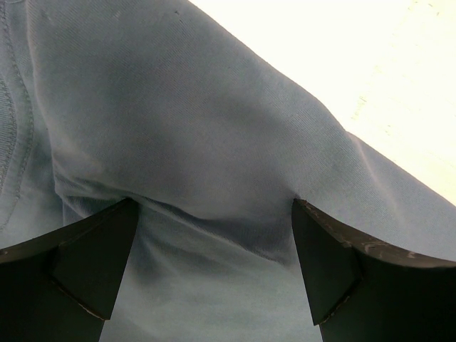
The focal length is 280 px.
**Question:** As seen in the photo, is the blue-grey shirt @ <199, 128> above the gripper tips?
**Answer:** Yes.

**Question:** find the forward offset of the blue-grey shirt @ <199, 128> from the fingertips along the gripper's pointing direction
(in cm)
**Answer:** 1.8 centimeters.

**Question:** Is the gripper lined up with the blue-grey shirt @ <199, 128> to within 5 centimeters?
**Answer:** Yes.

